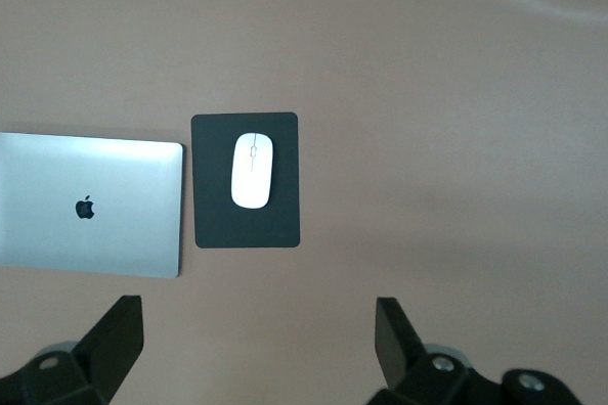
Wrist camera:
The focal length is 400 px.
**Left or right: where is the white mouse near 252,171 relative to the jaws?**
left

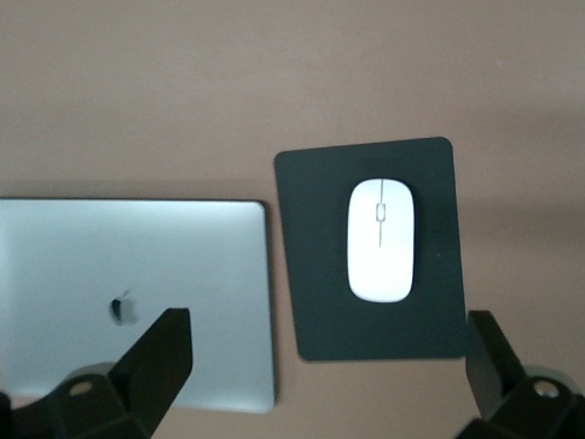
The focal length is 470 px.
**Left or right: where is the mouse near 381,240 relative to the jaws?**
right

